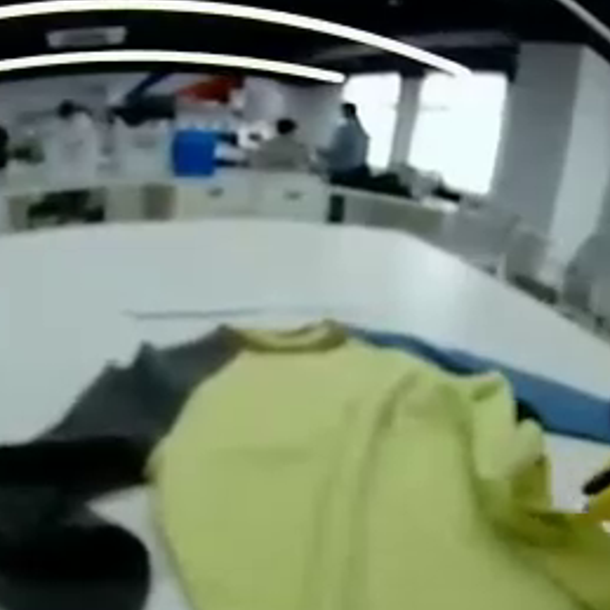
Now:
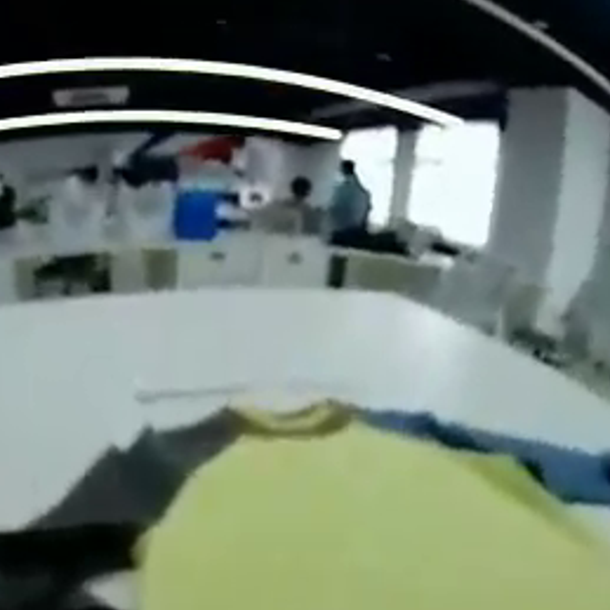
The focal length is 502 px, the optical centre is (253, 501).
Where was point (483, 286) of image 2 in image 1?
[486, 231]
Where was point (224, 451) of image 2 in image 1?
[225, 366]
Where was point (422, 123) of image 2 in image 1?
[428, 70]
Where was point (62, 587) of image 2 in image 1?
[64, 505]
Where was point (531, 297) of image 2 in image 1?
[534, 248]
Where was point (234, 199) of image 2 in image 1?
[232, 139]
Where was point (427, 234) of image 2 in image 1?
[429, 179]
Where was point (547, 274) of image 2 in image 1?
[551, 226]
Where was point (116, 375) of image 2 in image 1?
[114, 299]
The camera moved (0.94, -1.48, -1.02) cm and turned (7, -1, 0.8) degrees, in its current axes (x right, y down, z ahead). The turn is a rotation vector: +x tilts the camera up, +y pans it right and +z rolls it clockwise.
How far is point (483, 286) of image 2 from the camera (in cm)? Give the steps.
Match in image 1: (486, 231)
Lens distortion: too large to triangulate
Depth by eye ≈ 226.4 cm
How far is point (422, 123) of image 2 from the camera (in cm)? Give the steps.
Match in image 1: (428, 70)
Lens distortion: too large to triangulate
Depth by eye ≈ 447.7 cm
